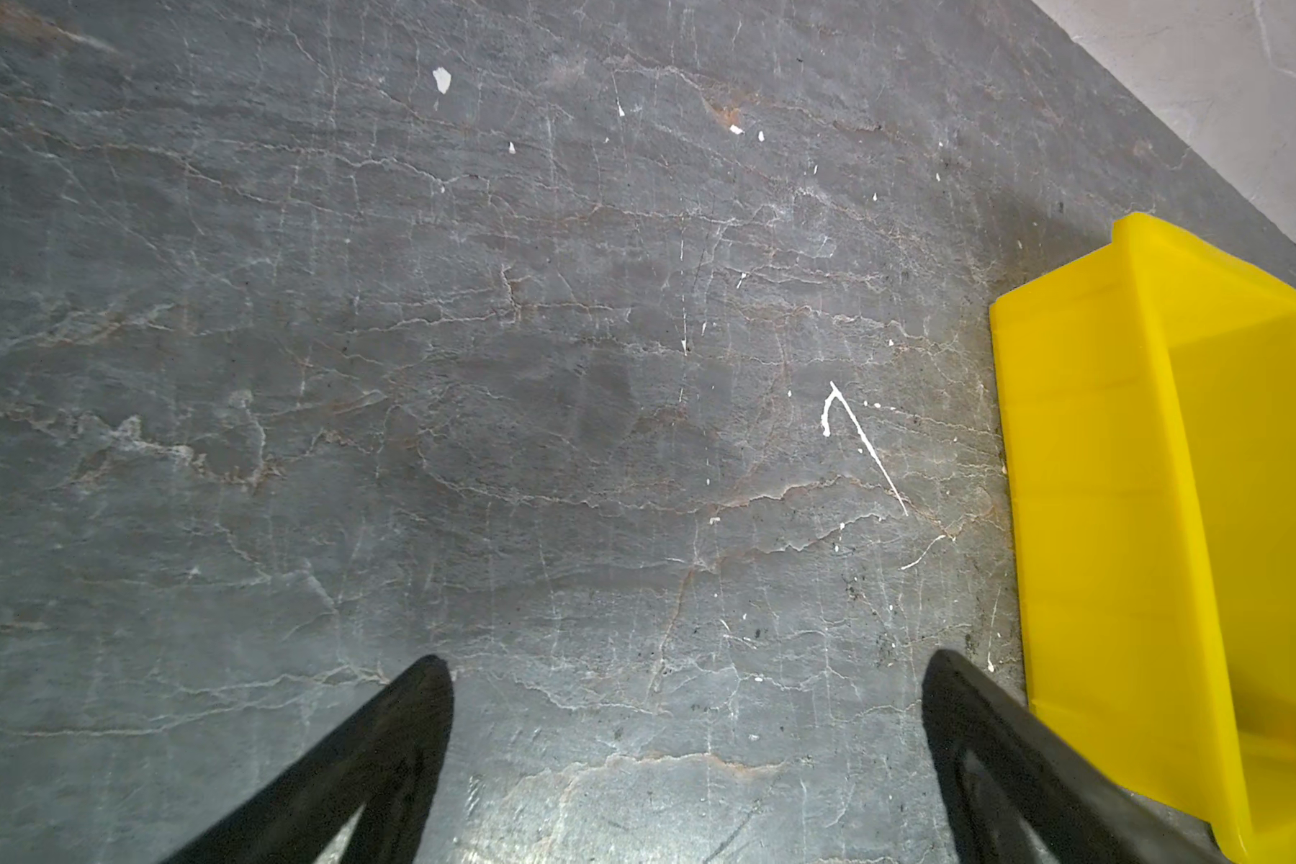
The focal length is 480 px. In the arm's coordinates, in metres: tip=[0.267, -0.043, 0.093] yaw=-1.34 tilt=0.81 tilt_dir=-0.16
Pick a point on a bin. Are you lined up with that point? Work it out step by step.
Bin: at (1202, 574)
Spot straight below the gripper: (595, 639)
Error right in the image ≈ 0.213 m
Error up in the image ≈ 0.018 m
Image right, in the arm's axes = (cos(yaw), sin(yaw)) = (cos(-1.34), sin(-1.34)) = (0.229, -0.973)
Image up, in the arm's axes = (-sin(yaw), cos(yaw)) = (0.973, 0.229)
Move = error right × image right + error up × image up = 0.213 × (0.229, -0.973) + 0.018 × (0.973, 0.229) = (0.066, -0.203) m
Target = tip + move = (0.267, -0.043) + (0.066, -0.203) = (0.333, -0.246) m
Distance to move = √(0.066² + (-0.203)²) = 0.213 m
Lined up (within 0.02 m)? 0.213 ≥ 0.02, so no
